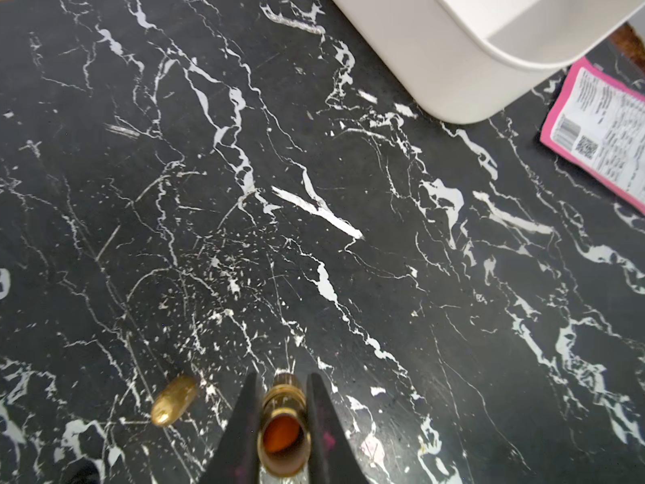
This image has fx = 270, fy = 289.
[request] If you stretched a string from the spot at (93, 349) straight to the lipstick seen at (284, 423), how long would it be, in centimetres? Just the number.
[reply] 16.9
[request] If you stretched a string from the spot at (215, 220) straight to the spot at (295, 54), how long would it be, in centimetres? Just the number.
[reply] 15.6
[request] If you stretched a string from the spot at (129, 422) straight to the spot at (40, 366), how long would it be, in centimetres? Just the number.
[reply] 6.9
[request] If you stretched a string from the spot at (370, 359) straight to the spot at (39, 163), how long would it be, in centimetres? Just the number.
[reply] 28.2
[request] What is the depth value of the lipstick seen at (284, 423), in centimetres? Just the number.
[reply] 8.1
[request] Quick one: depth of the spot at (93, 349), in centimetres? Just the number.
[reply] 16.7
